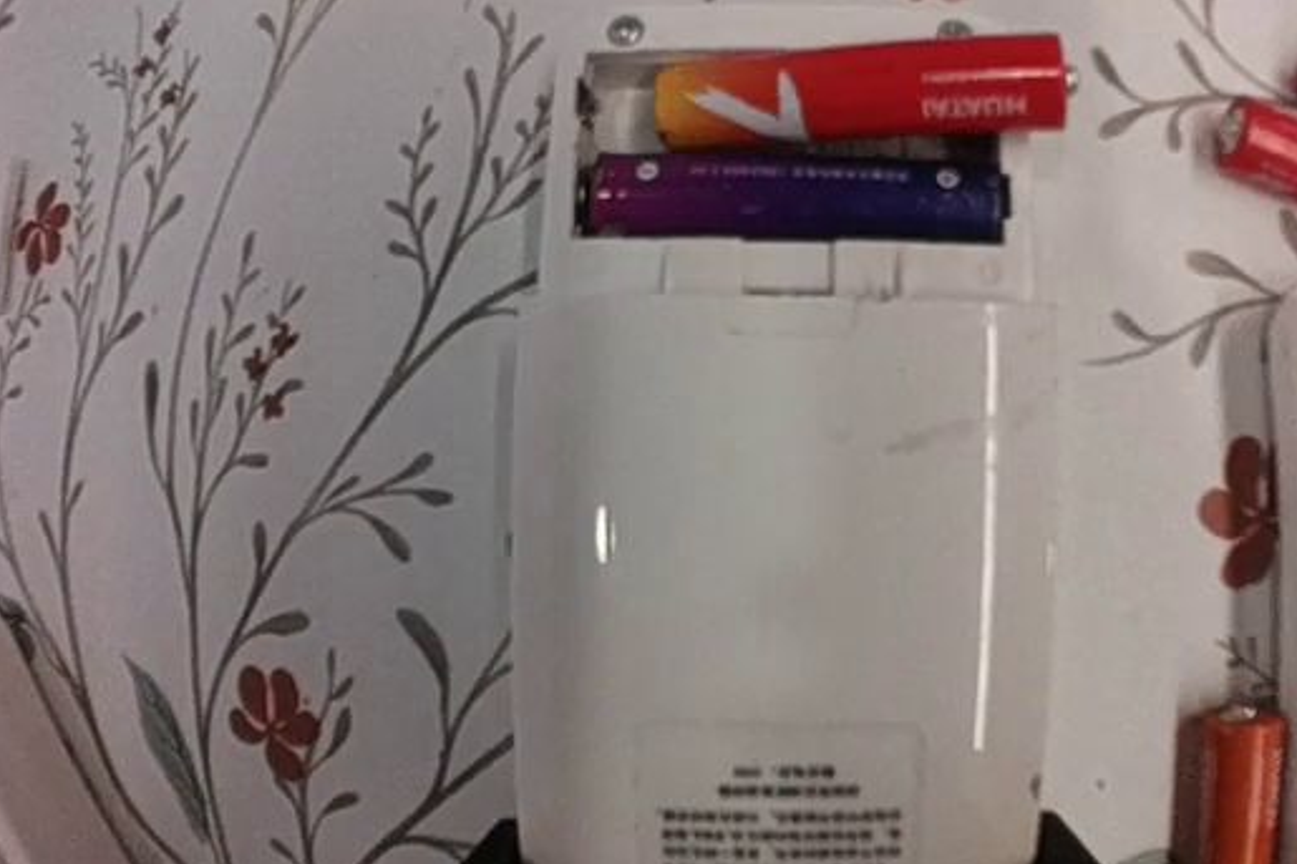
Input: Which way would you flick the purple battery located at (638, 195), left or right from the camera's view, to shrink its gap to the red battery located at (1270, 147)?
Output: Right.
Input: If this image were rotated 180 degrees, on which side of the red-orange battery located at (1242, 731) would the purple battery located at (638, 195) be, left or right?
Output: Right.
